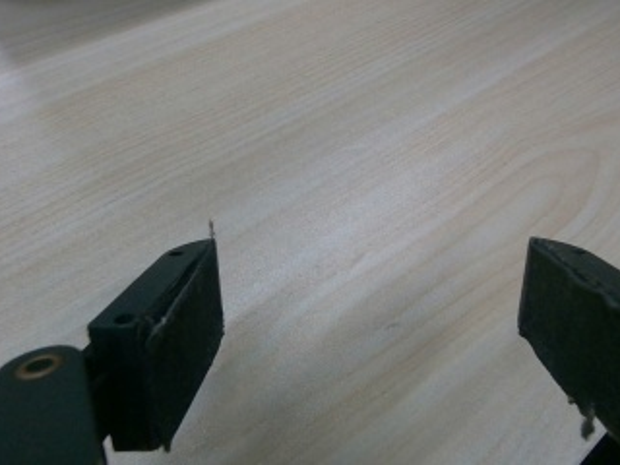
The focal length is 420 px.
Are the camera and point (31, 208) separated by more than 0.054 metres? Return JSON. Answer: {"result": true}
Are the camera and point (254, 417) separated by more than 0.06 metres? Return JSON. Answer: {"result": true}
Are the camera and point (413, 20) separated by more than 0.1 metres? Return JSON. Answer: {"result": true}
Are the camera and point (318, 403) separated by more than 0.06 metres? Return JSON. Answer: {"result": true}
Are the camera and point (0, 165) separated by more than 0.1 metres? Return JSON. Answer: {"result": true}
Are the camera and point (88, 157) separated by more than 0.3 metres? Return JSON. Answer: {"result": false}
